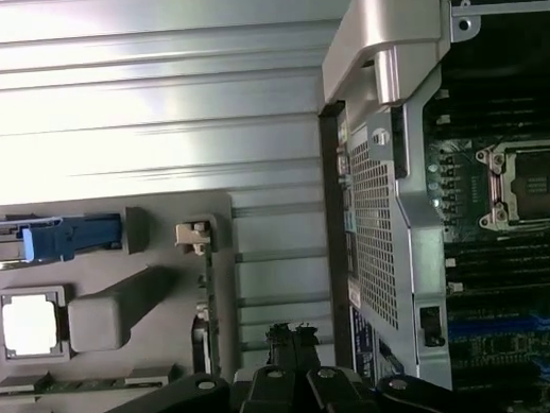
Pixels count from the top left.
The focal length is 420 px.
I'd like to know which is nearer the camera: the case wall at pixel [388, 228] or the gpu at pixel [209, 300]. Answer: Looks like the case wall.
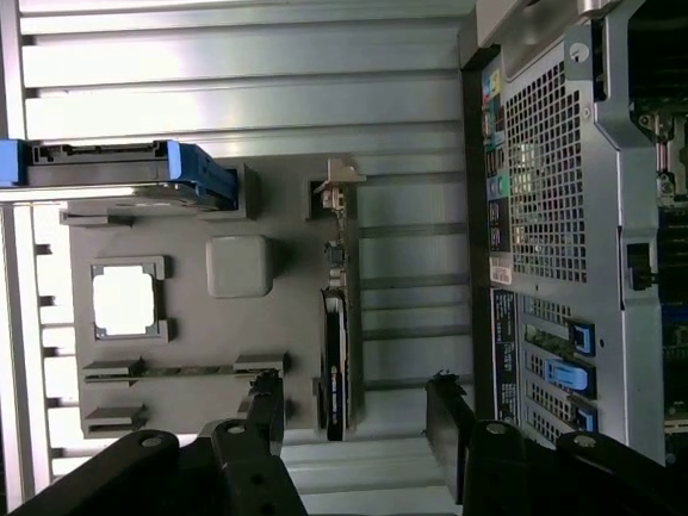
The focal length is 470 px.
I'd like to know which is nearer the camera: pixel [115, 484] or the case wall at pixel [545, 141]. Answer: Looks like pixel [115, 484].
